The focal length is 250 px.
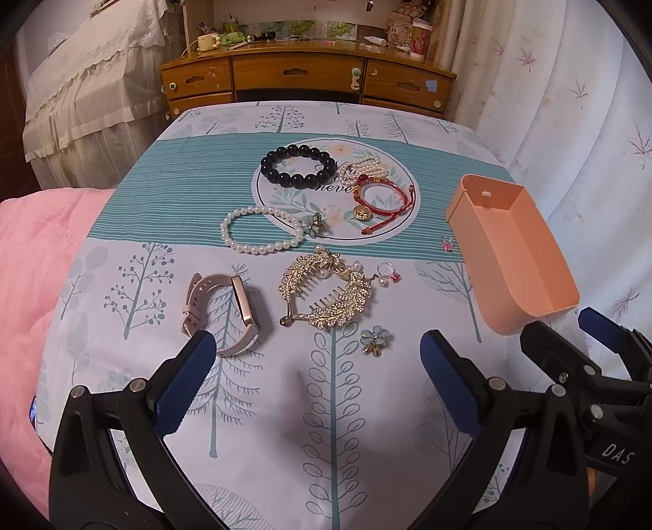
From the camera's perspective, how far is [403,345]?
17.9 centimetres

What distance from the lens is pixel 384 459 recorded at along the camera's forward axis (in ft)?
0.418

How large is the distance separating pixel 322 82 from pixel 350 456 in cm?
99.6

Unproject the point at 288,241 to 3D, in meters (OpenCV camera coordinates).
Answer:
(-0.028, -0.013, 0.225)

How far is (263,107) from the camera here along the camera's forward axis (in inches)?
16.73

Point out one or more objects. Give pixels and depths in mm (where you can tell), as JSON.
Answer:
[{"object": "small flower brooch", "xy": [375, 341], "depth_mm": 180}, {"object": "pink blanket", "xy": [32, 260]}, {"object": "red cord bracelet", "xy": [382, 200]}, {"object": "pink watch", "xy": [223, 312], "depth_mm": 188}, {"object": "tiny pink ring", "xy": [447, 245]}, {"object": "gold leaf hair comb", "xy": [326, 291], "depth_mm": 204}]

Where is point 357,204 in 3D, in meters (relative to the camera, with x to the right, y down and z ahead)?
(0.041, -0.056, 0.266)

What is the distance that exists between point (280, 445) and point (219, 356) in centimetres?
7.9

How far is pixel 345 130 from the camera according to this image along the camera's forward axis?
14.62 inches

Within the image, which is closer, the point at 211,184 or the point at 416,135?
the point at 211,184

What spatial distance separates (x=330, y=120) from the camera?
0.392 meters

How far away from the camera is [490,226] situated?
0.850 feet

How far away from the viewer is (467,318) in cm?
19.2

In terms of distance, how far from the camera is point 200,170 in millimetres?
296

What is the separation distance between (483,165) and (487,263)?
10.87 inches

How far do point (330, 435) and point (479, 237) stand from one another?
209mm

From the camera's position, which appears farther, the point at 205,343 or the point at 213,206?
the point at 213,206

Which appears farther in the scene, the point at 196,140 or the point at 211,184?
the point at 196,140
